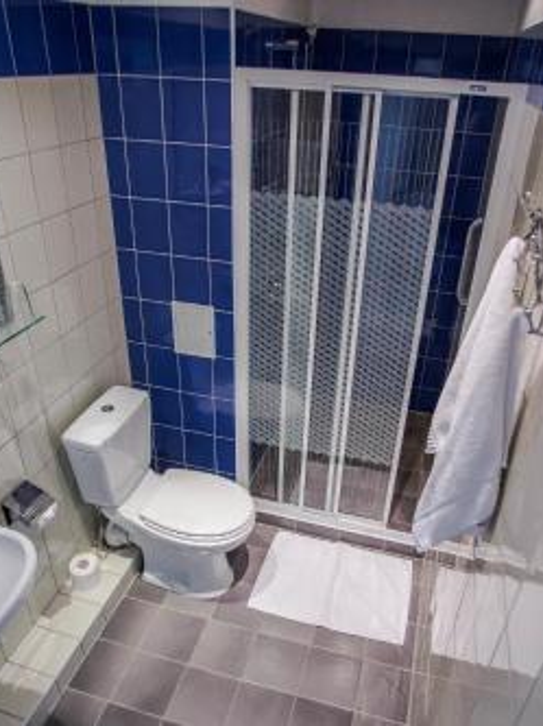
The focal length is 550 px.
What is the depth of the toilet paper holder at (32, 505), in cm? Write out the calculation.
Edges: (10, 489), (46, 526)
Physical size ~ 17.4 cm
Size in pixels = sqrt((46 - 10)**2 + (526 - 489)**2) = 52 px
Depth = focal length * physical size / size in pixels = 550 * 17.4 / 52 = 184.0 cm
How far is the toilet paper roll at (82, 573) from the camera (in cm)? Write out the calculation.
Edges: (84, 551), (84, 590)
Physical size ~ 16.3 cm
Size in pixels = 590 - 551 = 39 px
Depth = focal length * physical size / size in pixels = 550 * 16.3 / 39 = 229.9 cm
